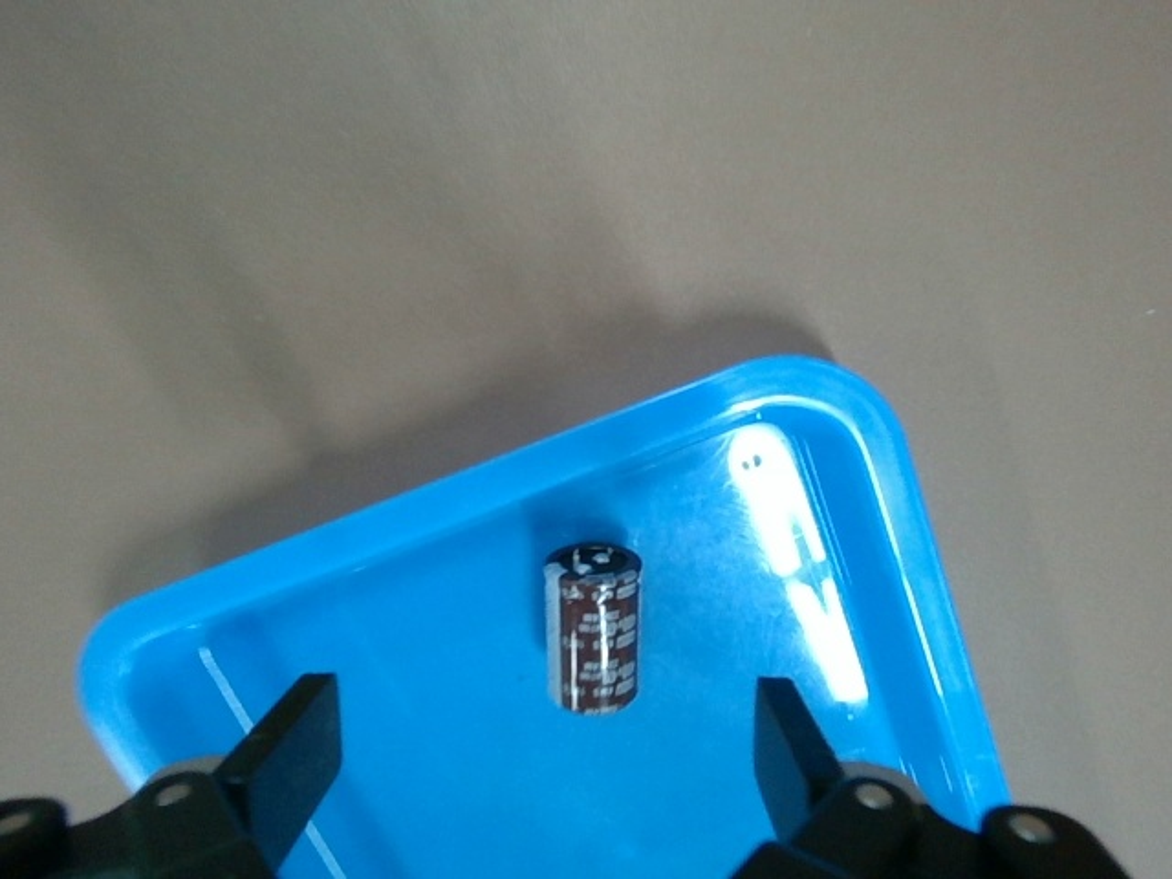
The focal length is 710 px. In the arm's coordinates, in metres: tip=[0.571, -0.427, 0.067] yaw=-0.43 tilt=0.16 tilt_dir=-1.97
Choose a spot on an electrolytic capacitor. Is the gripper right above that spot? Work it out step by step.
Electrolytic capacitor: at (590, 630)
Where the gripper would land: (556, 619)
Error right in the image: about 0.010 m
Error up in the image: about -0.003 m
Image right, in the arm's axes = (cos(yaw), sin(yaw)) = (cos(-0.43), sin(-0.43)) = (0.909, -0.417)
Image up, in the arm's axes = (-sin(yaw), cos(yaw)) = (0.417, 0.909)
Move = error right * image right + error up * image up = 0.010 * (0.909, -0.417) + (-0.003) * (0.417, 0.909) = (0.008, -0.007) m
Goal = tip + move = (0.571, -0.427) + (0.008, -0.007) = (0.579, -0.434) m
Distance to move = sqrt(0.008^2 + (-0.007)^2) = 0.011 m
Lined up (within 0.02 m)? 0.011 < 0.02, so yes
